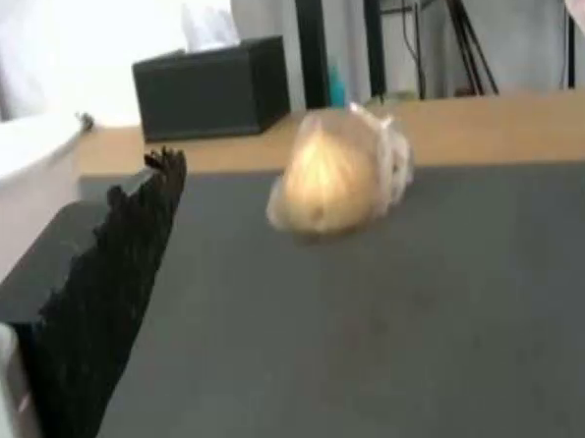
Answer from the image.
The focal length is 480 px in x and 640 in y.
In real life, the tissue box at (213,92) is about 22 cm long.
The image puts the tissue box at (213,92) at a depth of 69 cm.
